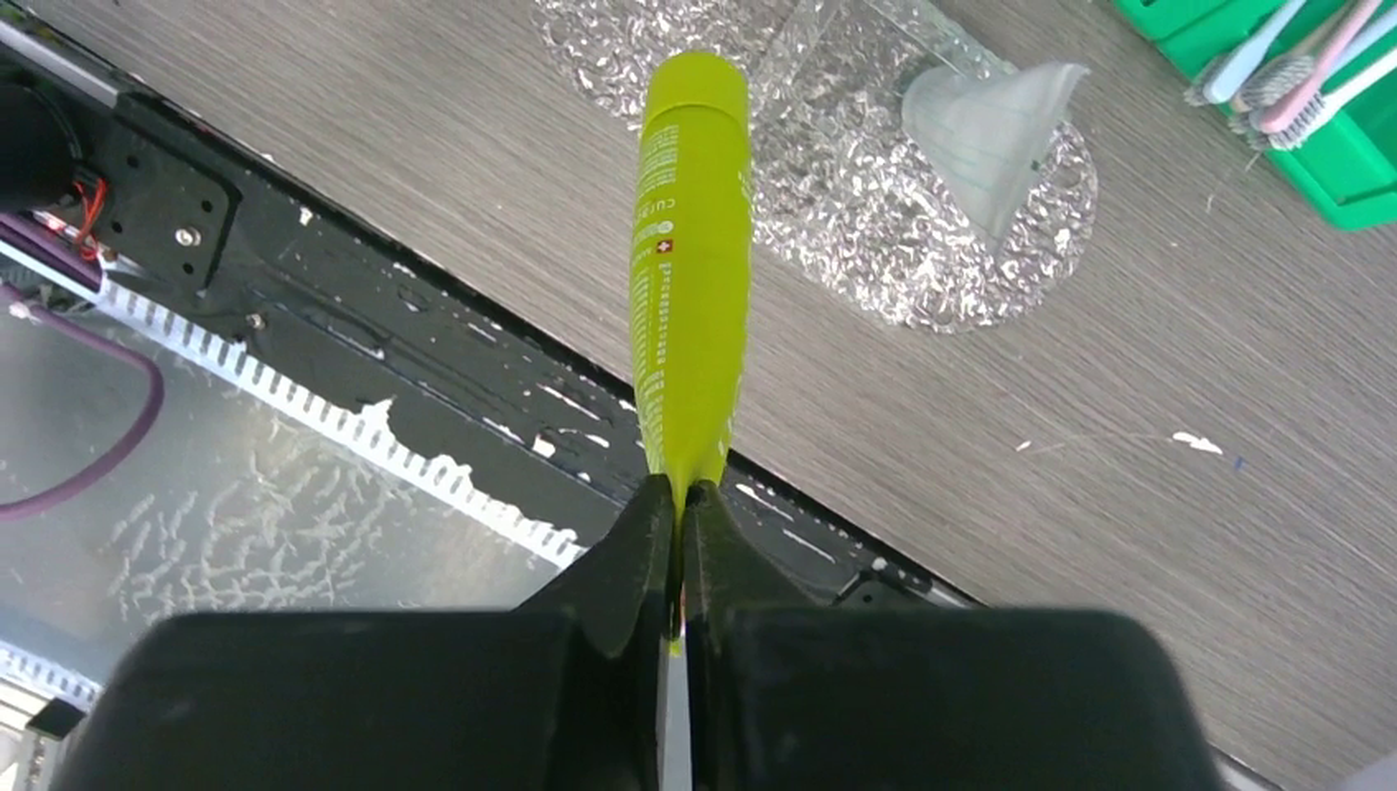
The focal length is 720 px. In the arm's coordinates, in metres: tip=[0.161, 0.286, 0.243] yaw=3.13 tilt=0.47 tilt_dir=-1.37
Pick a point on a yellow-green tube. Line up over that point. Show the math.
Yellow-green tube: pixel (691, 239)
Where the gripper would land: (730, 255)
Offset right in the image ~ 0.000 m
Offset up in the image ~ 0.046 m
Image right, in the arm's axes = (cos(yaw), sin(yaw)) = (cos(3.13), sin(3.13)) = (-1.000, 0.012)
Image up, in the arm's axes = (-sin(yaw), cos(yaw)) = (-0.012, -1.000)
Move = offset right * image right + offset up * image up = 0.000 * (-1.000, 0.012) + 0.046 * (-0.012, -1.000) = (-0.001, -0.046) m
Target = tip + move = (0.161, 0.286) + (-0.001, -0.046) = (0.160, 0.240) m
Length of the move = sqrt((-0.001)**2 + (-0.046)**2) = 0.046 m
Lined up already (within 0.02 m)? 0.046 >= 0.02, so no
